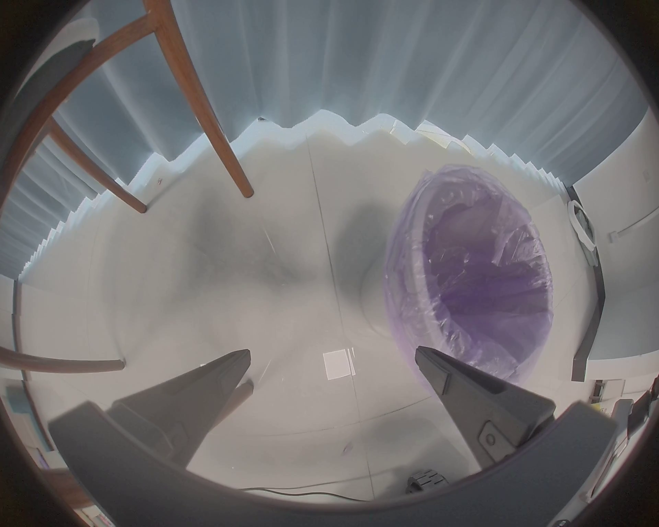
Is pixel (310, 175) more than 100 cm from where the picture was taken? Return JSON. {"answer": false}
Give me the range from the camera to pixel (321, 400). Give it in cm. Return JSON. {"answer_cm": 29}
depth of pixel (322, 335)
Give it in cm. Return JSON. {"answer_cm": 33}
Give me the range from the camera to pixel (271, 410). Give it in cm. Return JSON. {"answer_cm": 28}
